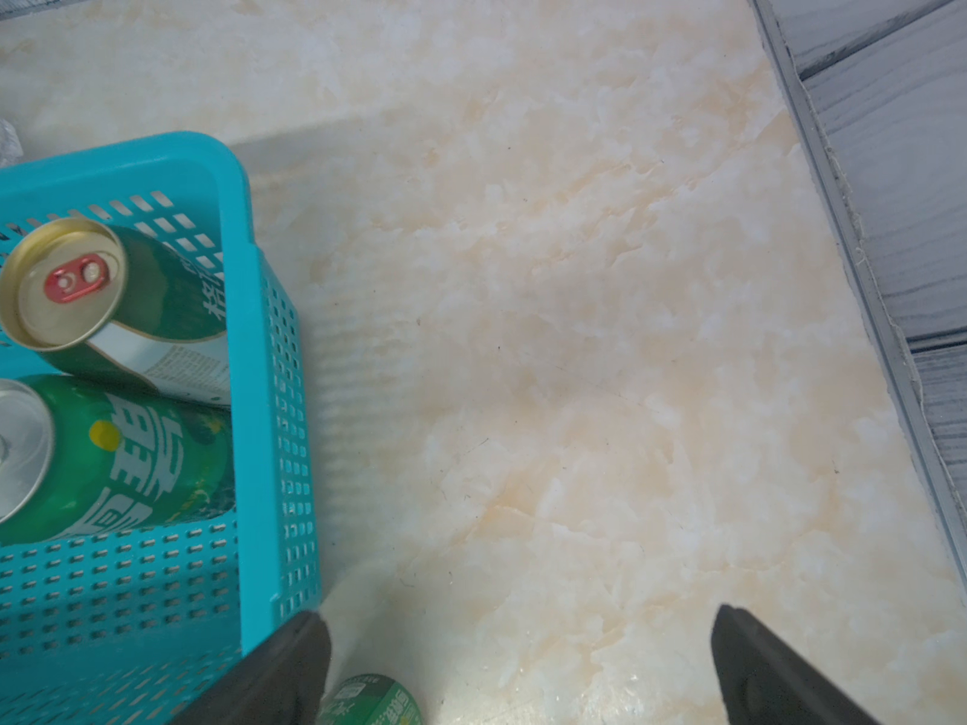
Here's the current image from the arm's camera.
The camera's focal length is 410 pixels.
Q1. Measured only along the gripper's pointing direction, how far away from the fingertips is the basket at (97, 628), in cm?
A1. 9.3 cm

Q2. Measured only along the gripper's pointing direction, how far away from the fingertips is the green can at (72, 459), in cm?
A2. 6.1 cm

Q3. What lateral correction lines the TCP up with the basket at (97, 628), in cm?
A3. Left: 26.0 cm

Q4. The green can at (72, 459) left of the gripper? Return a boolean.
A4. True

